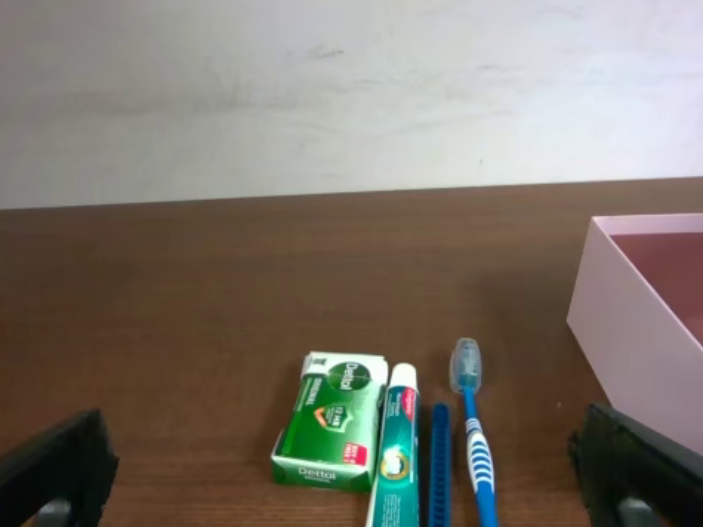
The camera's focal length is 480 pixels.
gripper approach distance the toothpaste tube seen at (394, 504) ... 9.6 cm
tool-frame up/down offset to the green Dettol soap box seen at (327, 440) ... Down by 13.4 cm
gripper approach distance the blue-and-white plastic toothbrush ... 19.3 cm
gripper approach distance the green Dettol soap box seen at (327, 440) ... 12.5 cm
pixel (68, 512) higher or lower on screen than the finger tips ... Lower
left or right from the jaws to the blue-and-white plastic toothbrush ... Right
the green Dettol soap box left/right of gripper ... Left
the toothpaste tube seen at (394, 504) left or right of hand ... Right
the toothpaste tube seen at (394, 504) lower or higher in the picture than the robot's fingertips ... Lower
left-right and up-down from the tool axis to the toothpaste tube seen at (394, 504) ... Right by 2.5 cm / down by 14.9 cm
